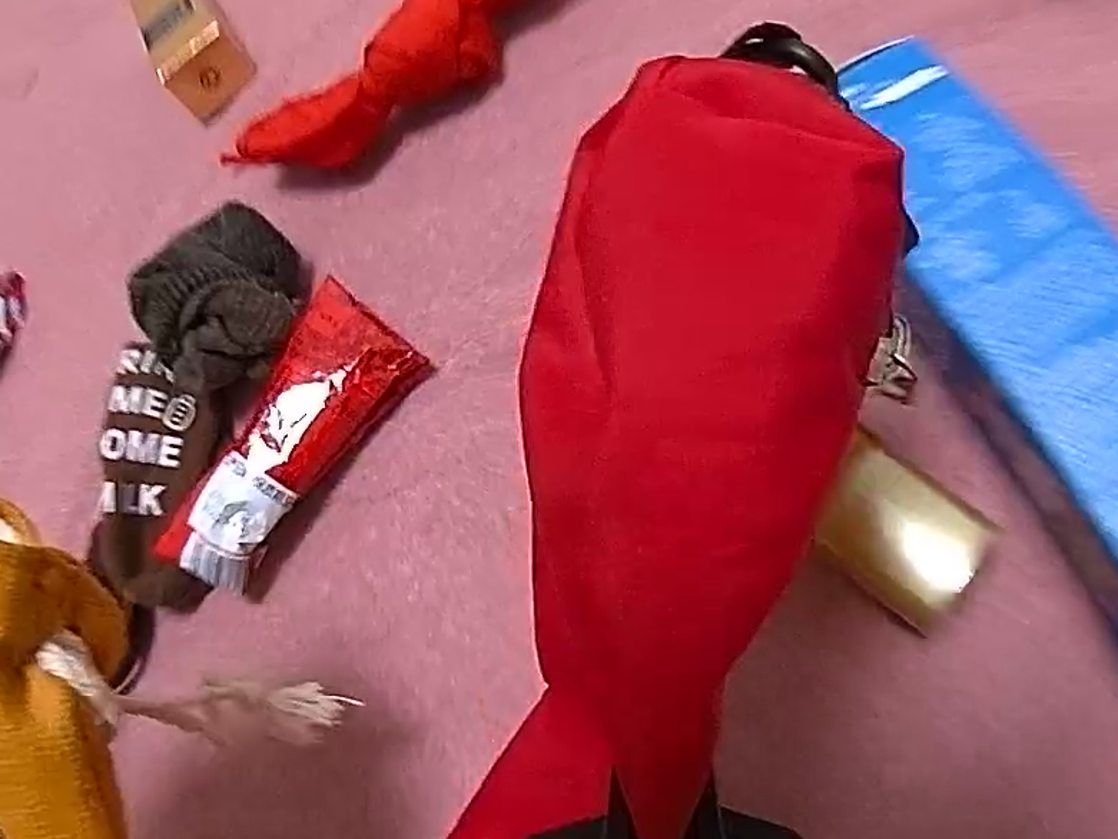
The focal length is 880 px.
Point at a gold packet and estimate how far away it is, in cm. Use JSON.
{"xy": [905, 540], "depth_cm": 19.2}
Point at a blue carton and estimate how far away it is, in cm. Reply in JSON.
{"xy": [1100, 362], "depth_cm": 16.4}
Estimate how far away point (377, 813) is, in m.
0.24
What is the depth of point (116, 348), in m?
0.31
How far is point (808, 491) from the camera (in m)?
0.09
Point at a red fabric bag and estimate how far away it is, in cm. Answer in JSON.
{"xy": [696, 374], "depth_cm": 8.7}
